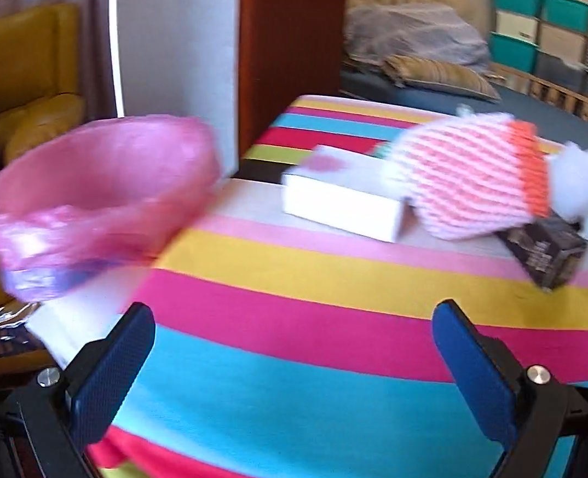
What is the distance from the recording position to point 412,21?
5.214 ft

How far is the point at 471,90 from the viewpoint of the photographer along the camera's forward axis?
1.319 m

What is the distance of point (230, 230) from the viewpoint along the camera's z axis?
0.249 m

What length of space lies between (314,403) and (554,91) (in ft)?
12.247

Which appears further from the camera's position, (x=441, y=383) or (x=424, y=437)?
(x=441, y=383)

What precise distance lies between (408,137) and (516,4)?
3.837 meters

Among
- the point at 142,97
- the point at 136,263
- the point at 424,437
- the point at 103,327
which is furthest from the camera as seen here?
the point at 142,97

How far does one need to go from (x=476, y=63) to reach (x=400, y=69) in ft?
3.302

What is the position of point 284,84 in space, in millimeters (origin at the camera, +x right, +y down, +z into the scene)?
(-22, -357, 726)

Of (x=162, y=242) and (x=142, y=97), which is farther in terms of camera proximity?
(x=142, y=97)

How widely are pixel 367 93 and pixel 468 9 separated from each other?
2106 mm

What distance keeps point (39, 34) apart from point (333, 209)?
55.45 inches

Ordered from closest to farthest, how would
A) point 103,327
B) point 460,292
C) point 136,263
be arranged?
point 103,327
point 460,292
point 136,263

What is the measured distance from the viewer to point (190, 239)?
239mm

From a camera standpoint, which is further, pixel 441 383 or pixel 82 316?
pixel 82 316

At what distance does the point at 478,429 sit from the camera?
0.127m

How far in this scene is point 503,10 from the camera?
2462mm

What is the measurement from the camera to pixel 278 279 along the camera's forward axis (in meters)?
0.211

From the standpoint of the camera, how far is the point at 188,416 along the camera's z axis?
13.5 centimetres

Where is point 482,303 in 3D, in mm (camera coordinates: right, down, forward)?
(123, 44, 194)

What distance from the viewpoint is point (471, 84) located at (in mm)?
1317

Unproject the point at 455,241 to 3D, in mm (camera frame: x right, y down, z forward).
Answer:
(127, 4, 246)

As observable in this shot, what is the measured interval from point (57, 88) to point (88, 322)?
128.7 centimetres
